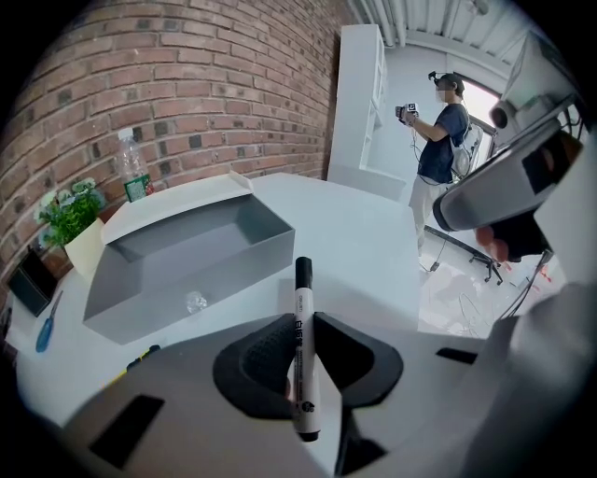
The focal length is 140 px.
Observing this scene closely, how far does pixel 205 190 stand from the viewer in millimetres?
201

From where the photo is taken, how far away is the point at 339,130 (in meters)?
0.85

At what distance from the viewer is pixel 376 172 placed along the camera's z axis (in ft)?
2.98

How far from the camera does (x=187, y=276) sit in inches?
3.59

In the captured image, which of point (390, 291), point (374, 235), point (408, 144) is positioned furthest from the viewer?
point (408, 144)

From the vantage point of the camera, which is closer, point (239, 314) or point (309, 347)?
point (309, 347)

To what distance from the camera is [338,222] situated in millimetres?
280

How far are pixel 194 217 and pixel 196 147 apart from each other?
0.35 m

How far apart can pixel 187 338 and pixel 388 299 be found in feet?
0.72

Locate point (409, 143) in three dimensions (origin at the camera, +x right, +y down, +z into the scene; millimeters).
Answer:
(1279, -1171, 1233)

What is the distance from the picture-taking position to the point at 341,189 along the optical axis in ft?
1.54

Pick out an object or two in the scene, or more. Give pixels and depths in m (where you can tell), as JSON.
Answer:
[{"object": "bottle", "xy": [133, 167]}, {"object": "person", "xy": [438, 132]}, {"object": "box", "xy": [187, 253], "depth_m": 0.174}, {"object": "potted plant", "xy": [70, 219]}, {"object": "black cap", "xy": [304, 273], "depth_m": 0.133}]

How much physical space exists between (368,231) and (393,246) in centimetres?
5.5

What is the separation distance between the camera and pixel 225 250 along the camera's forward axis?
18.7cm

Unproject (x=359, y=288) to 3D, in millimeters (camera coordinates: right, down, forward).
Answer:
(70, 58, 158)

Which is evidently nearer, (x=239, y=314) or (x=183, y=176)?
(x=239, y=314)

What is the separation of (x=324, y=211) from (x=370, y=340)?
0.28 meters

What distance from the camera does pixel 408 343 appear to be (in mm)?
104
